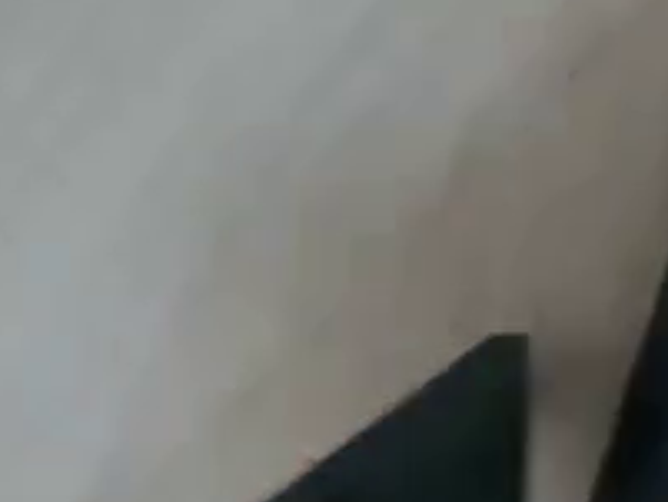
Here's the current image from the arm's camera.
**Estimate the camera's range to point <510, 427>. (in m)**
0.091

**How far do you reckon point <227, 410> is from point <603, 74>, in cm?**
5.1

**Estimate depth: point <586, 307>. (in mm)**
103

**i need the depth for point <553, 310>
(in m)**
0.104

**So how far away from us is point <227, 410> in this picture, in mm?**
117

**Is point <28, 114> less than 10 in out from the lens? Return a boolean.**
true

